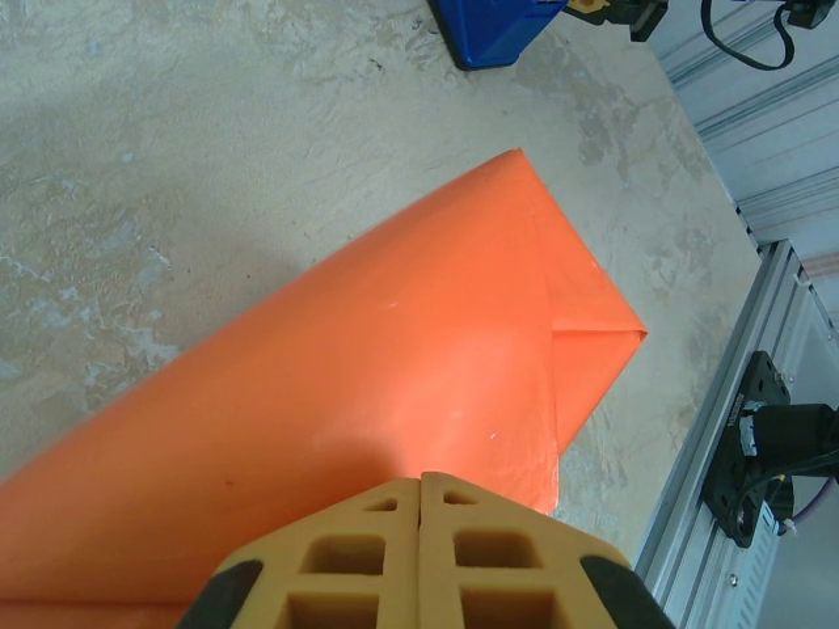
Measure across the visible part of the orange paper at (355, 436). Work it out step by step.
Actual size ≈ 12.7 cm
Edge pixels: (98, 602), (606, 276)
Size in the image = sqrt((606 - 98)^2 + (602 - 276)^2) = 604 px
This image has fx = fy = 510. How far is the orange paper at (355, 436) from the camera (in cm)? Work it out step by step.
Depth = focal length * actual size / size in the image = 510 * 12.7 / 604 = 10.7 cm
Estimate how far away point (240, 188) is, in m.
0.25
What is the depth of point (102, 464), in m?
0.08
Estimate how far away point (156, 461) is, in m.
0.08
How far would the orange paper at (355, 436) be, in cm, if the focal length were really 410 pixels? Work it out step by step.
Depth = focal length * actual size / size in the image = 410 * 12.7 / 604 = 8.6 cm
